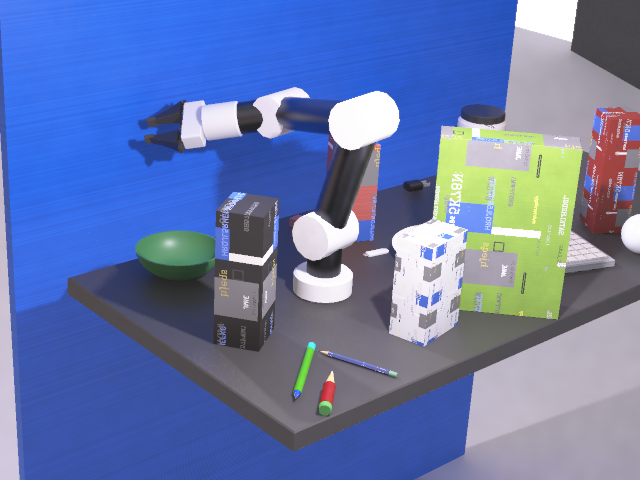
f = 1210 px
the marker located at <327, 396> depth value ... 1.5 metres.
the pencil located at <360, 364> depth value ... 1.6 metres.
the box located at <245, 270> depth value ... 1.6 metres.
point <293, 319> depth value ... 1.8 metres.
point <505, 367> depth value ... 3.5 metres.
point <35, 372> depth value ... 2.1 metres.
nearest pick (point <411, 294>, point <594, 152>) ... Point <411, 294>.
